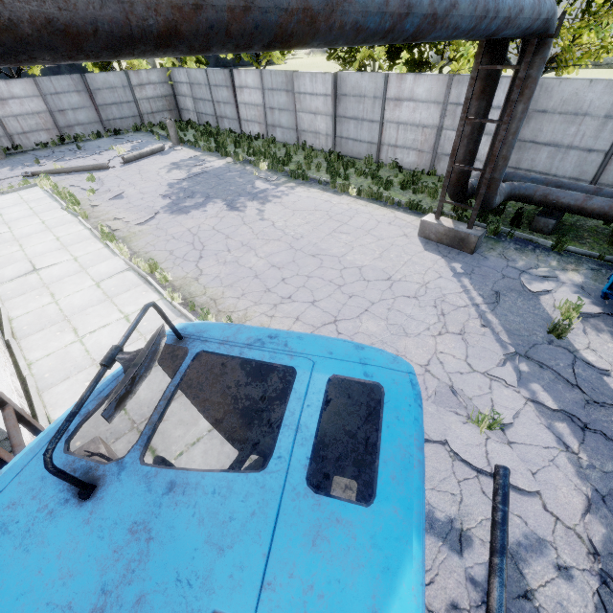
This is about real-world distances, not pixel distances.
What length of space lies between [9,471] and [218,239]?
9140 mm

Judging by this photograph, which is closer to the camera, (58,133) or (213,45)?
(213,45)

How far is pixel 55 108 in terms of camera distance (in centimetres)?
2097

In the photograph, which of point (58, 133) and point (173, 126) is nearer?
point (173, 126)

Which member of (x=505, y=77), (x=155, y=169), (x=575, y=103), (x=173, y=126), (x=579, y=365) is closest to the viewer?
(x=579, y=365)

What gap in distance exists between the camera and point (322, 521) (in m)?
1.40

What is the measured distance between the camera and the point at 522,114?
7.32 metres

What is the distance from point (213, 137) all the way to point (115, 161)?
22.6 ft

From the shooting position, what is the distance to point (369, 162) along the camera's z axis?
50.8ft

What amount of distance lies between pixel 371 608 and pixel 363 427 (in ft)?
7.11

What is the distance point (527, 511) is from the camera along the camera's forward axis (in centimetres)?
409

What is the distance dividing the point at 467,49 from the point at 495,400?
1460cm

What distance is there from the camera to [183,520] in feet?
4.74

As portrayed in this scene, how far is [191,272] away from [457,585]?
836cm

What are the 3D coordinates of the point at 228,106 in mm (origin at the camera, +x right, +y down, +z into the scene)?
(-5504, -14080, 21609)

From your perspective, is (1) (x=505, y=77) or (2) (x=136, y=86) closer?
(1) (x=505, y=77)

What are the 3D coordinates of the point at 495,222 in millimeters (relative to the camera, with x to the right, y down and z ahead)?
(6437, -2852, 10430)

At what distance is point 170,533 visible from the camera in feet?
4.66

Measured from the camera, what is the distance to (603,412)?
5.09 meters

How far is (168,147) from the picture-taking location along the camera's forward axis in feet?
65.6

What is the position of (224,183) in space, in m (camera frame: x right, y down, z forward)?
(-3.83, -5.75, 14.32)

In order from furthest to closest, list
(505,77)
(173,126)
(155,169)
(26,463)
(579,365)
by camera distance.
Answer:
1. (173,126)
2. (155,169)
3. (505,77)
4. (579,365)
5. (26,463)

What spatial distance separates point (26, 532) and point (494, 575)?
298 cm
